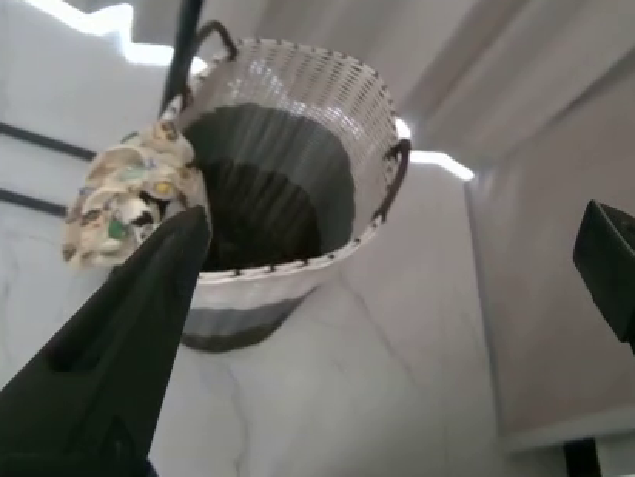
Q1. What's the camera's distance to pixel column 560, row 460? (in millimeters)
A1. ~1252 millimeters

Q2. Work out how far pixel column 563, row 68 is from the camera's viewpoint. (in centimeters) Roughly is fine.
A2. ~117 centimeters

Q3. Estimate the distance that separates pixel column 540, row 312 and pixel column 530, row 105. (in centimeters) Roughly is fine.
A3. ~55 centimeters

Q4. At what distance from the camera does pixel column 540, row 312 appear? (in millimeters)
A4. ~1204 millimeters

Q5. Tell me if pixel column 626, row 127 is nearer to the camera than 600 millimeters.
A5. No

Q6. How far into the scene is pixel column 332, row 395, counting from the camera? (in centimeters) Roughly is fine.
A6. ~107 centimeters

